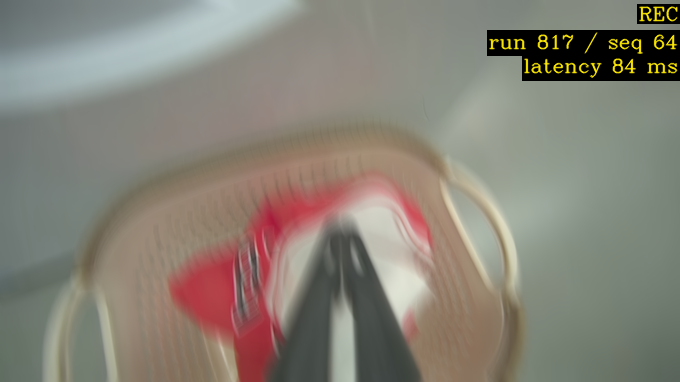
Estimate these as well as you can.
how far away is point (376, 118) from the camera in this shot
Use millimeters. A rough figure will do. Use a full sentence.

The camera sees point (376, 118) at a depth of 251 mm.

